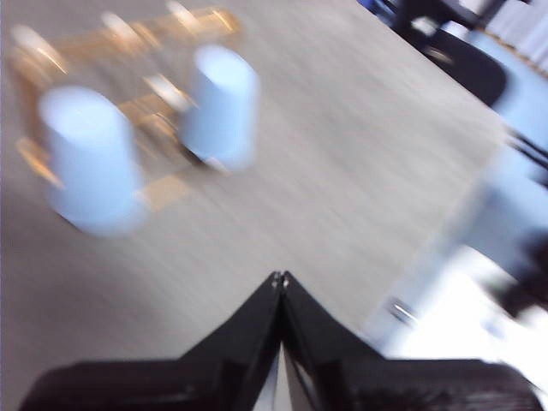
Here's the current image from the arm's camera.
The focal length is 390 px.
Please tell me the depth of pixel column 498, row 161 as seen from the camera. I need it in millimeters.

I'd estimate 746 mm.

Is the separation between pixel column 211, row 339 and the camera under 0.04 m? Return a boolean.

false

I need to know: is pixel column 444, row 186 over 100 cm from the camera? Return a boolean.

false

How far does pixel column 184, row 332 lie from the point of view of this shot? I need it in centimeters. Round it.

It's 40 cm away.

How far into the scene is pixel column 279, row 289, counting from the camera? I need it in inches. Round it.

Roughly 4 in.

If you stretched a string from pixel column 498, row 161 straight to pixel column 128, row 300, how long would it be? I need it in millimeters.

~693 mm

